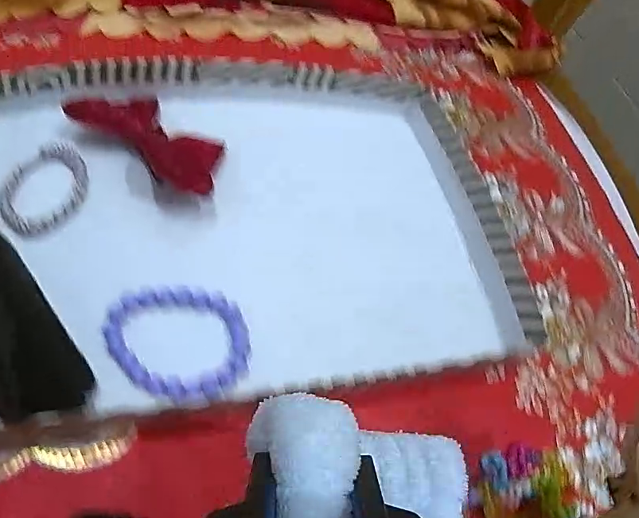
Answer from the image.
Estimate the camera's range to the surface at (x=141, y=318). (Unit: centimeters) Reply in plain English.
Depth: 24 centimeters.
Give me the depth of the surface at (x=384, y=212). (Unit: centimeters) Reply in plain English.
33 centimeters or so.
Looking at this photo, what's the depth of the surface at (x=391, y=435), in centimeters? Reply in plain English.
The surface at (x=391, y=435) sits about 13 centimeters away.
Camera distance of the surface at (x=569, y=107), in centimeters? Reply in plain English.
It's about 55 centimeters away.
How much is the distance from the surface at (x=569, y=107) to the surface at (x=141, y=318), in centimeters? Reply in plain English.
Close to 56 centimeters.
I'd like the distance from the camera to the surface at (x=545, y=351). (Unit: centimeters) Reply in plain English.
Roughly 32 centimeters from the viewpoint.
What distance separates the surface at (x=66, y=447) from the camera, in centimeters? Reply in plain English.
That's 19 centimeters.
